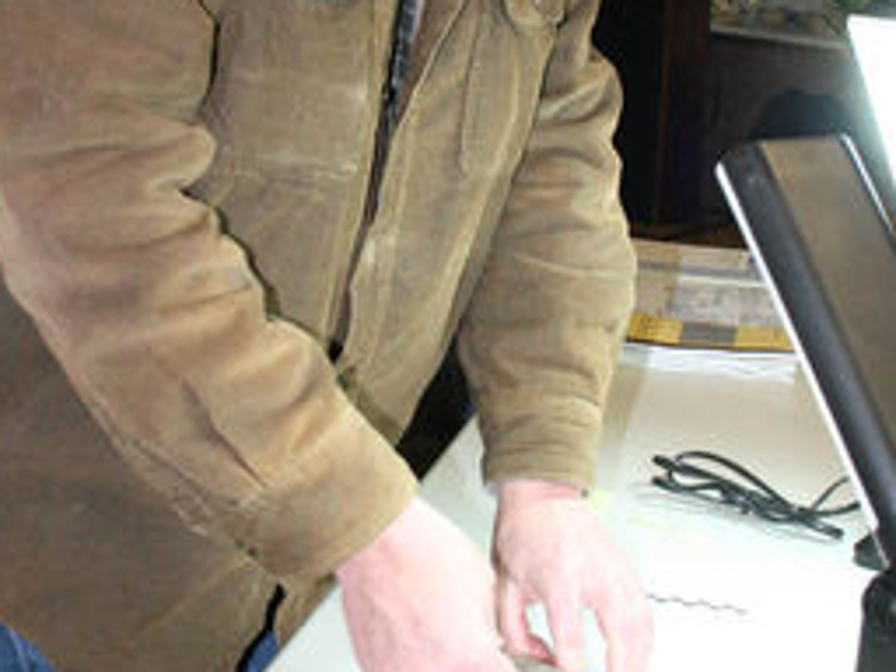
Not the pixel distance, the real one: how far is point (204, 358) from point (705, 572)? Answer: 0.5 meters
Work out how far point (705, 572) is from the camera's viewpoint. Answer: 1.9 meters
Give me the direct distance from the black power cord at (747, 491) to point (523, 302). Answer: 0.2 meters
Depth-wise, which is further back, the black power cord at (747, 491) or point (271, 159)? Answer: the black power cord at (747, 491)
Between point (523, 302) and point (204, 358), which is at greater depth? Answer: point (523, 302)
